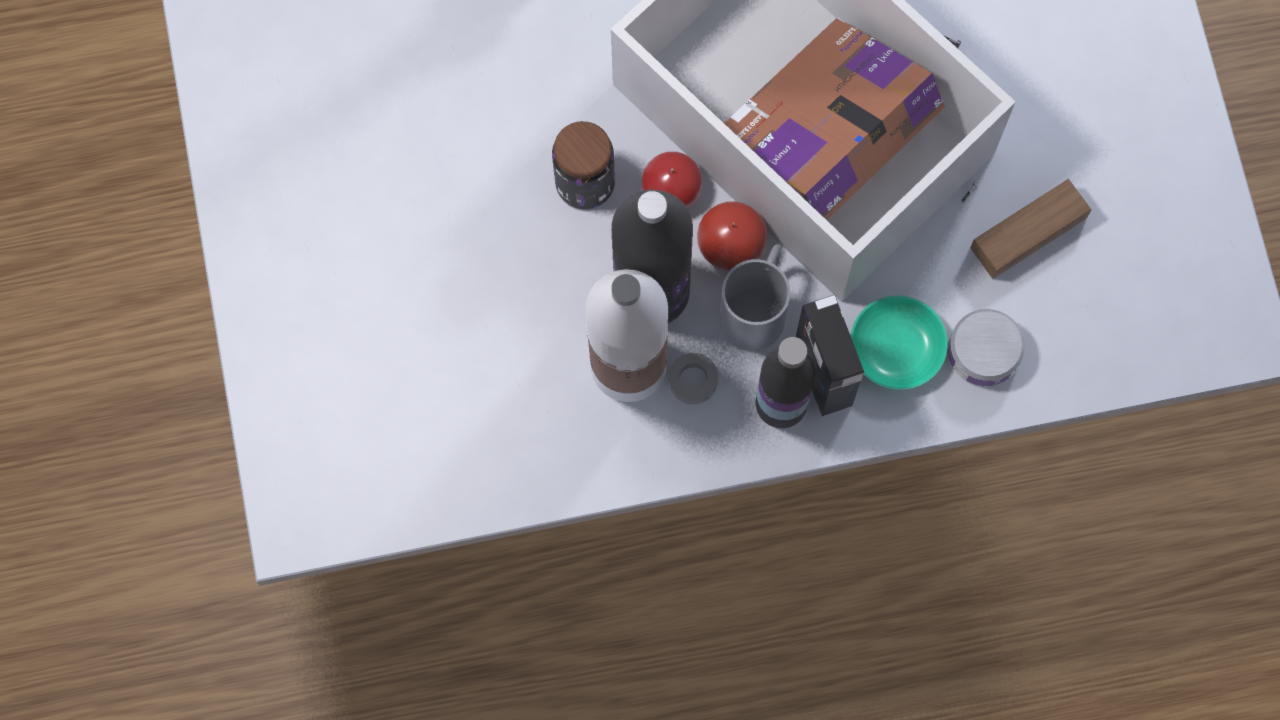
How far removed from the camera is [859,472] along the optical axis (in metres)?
3.42

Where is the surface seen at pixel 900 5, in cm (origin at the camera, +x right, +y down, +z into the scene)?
(29.4, -40.0, 269.5)

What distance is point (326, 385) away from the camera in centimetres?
276.0

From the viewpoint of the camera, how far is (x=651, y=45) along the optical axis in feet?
9.24

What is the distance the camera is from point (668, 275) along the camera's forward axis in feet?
8.50

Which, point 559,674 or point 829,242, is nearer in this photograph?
point 829,242

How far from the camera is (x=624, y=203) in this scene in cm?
256.0

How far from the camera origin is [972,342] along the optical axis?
107.60 inches

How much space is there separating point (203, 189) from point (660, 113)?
54.7cm

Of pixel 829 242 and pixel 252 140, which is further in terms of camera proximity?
pixel 252 140

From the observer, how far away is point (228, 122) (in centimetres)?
284.4

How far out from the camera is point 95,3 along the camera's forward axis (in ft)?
11.86

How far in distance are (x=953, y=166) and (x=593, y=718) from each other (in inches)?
41.73

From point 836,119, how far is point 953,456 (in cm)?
84.6

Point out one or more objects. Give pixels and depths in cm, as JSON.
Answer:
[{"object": "can", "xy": [986, 347], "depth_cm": 273.1}, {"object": "block", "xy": [1030, 228], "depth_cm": 276.8}]

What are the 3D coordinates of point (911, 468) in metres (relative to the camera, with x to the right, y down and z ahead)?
(0.389, 0.155, 3.423)

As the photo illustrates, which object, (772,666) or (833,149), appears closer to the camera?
(833,149)

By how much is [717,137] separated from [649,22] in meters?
0.17
